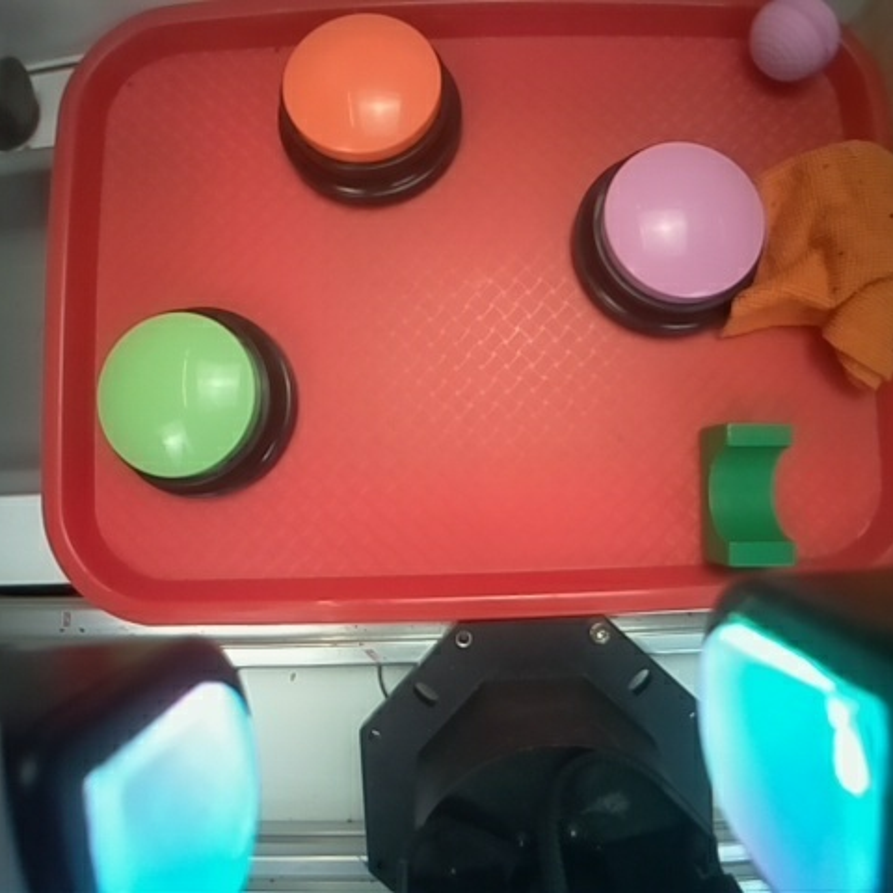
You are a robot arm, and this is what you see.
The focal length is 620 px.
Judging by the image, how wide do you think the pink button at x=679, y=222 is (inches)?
2.8 in
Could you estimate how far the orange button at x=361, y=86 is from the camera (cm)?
25.8 cm
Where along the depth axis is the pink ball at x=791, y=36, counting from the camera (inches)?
10.8 in
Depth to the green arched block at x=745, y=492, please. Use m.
0.271 m
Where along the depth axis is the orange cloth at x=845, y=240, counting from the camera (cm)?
25.5 cm
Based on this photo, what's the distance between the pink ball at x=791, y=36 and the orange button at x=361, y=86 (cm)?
20.3 cm
